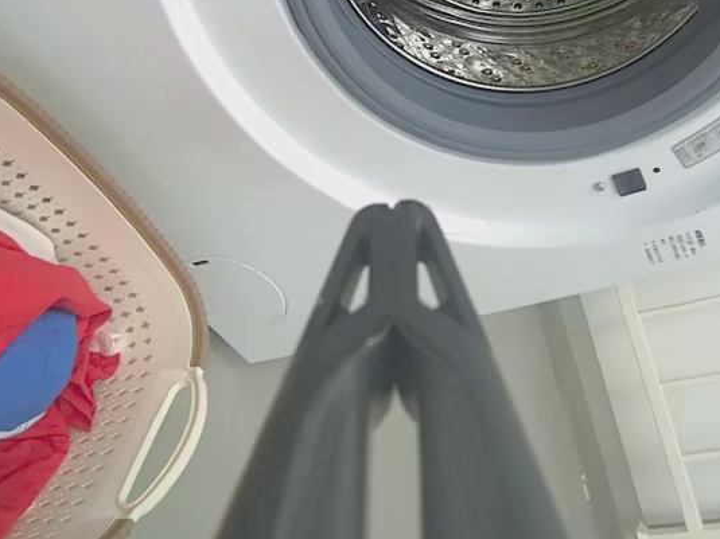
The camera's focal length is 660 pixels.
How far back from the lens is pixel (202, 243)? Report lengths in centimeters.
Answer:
Around 63.8 cm.
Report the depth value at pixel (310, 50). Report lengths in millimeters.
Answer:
Around 475 mm.
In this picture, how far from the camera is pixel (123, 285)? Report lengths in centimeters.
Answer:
Around 56.6 cm.
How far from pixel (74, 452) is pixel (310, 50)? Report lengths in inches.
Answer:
Around 13.8 in.
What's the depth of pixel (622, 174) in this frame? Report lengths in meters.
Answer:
Around 0.499 m.
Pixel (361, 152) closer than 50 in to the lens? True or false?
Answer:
True.
